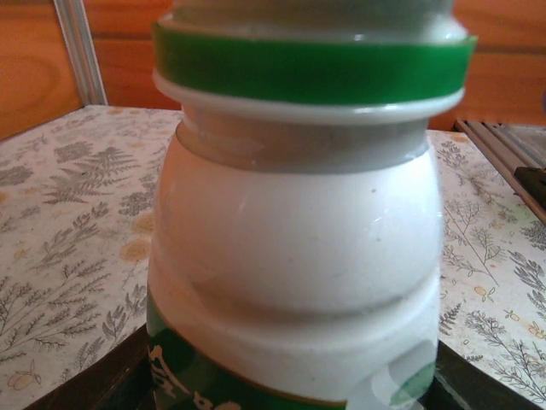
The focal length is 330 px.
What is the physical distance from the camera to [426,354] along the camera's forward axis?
66mm

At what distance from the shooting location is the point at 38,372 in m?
0.20

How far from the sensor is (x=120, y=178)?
40.3cm

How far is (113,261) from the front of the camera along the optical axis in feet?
0.91

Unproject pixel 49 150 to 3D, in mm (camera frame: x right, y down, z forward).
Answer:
(-318, -76, 468)

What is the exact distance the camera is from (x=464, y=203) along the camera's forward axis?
1.204ft

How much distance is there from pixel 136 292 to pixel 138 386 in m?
0.20

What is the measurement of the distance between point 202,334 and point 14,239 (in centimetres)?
32.7

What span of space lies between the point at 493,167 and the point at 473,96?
0.21 meters

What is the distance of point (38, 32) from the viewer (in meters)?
0.58

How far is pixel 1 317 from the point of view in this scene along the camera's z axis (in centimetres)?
22.9

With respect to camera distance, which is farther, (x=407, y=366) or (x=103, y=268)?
(x=103, y=268)

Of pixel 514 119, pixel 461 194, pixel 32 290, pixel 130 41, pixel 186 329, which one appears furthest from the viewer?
pixel 130 41

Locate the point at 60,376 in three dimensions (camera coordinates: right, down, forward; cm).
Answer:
(-12.6, 10.1, 19.4)

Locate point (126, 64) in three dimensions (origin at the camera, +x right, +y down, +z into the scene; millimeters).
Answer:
(-295, -280, 663)

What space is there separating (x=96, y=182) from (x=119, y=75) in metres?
0.38

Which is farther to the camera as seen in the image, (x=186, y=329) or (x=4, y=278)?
(x=4, y=278)

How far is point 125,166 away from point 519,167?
50.6 centimetres

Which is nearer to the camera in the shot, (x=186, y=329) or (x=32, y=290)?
(x=186, y=329)

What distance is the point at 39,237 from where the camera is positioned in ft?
1.00

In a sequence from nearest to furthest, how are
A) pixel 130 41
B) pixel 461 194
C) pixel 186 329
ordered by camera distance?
pixel 186 329 < pixel 461 194 < pixel 130 41

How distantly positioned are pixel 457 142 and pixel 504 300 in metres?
0.34

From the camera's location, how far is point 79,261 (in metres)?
0.28
